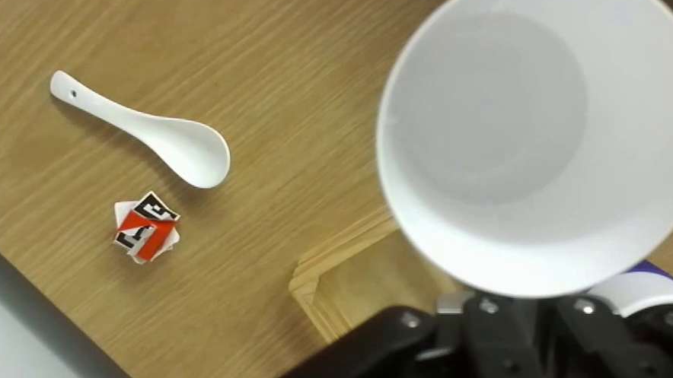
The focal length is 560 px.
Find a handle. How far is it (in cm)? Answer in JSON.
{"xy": [67, 90], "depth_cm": 38.2}
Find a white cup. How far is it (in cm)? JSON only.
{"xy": [636, 291], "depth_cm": 31.6}
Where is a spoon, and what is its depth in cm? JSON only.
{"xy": [189, 144], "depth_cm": 39.4}
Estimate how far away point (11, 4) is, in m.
0.374
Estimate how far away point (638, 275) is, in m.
0.334
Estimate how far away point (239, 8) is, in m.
0.381
